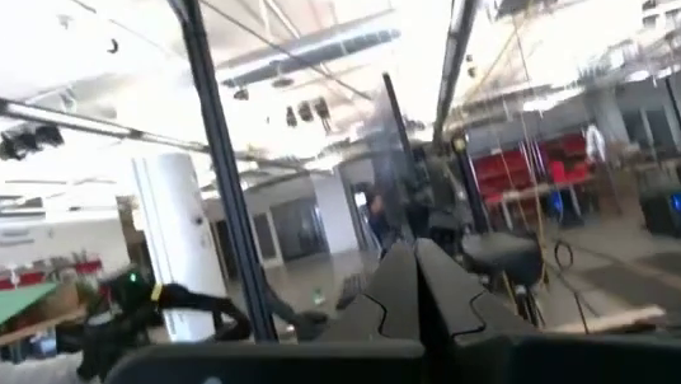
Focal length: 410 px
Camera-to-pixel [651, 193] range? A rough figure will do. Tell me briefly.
Pixel [651, 193] appears at a camera distance of 4.1 m.
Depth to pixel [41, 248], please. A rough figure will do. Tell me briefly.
The camera sees pixel [41, 248] at a depth of 4.5 m.
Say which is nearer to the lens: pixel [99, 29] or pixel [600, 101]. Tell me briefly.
Out of pixel [99, 29] and pixel [600, 101], closest to the camera is pixel [99, 29].
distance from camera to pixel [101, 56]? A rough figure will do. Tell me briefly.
Pixel [101, 56] has a depth from the camera of 2.9 m.
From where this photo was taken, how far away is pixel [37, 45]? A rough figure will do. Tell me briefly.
Relative to the camera, pixel [37, 45] sits at a depth of 2.7 m.
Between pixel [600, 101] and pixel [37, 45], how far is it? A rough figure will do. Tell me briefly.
Pixel [600, 101] lies at a distance from pixel [37, 45] of about 5.0 m.
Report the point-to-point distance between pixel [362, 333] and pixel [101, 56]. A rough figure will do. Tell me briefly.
Measured in 3D, the distance from pixel [362, 333] to pixel [101, 56] is 3.4 m.
